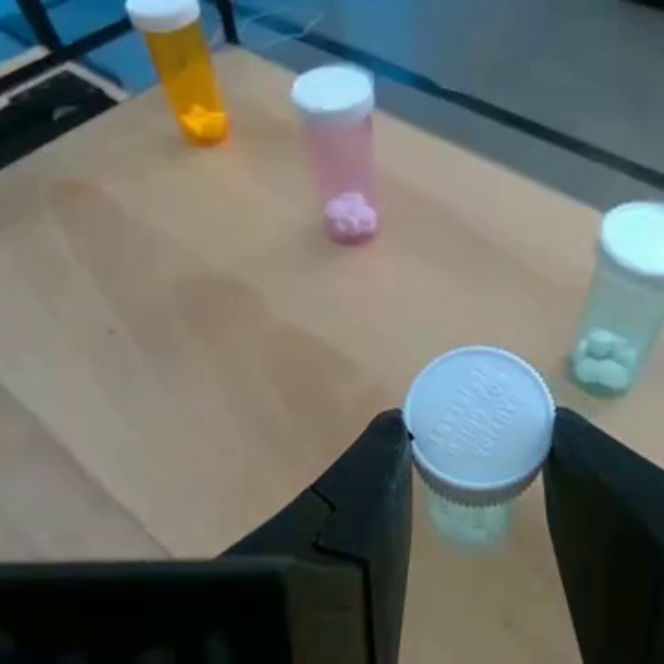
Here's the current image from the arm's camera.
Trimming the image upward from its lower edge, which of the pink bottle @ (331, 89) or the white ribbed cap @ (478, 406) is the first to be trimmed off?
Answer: the white ribbed cap
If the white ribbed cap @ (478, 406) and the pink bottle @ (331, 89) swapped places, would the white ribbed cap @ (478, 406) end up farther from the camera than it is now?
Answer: yes
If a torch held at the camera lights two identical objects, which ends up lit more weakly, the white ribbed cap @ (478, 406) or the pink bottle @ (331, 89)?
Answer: the pink bottle
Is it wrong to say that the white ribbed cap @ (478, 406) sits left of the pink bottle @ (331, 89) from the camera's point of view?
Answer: yes
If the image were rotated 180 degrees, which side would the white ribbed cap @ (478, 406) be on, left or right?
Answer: left
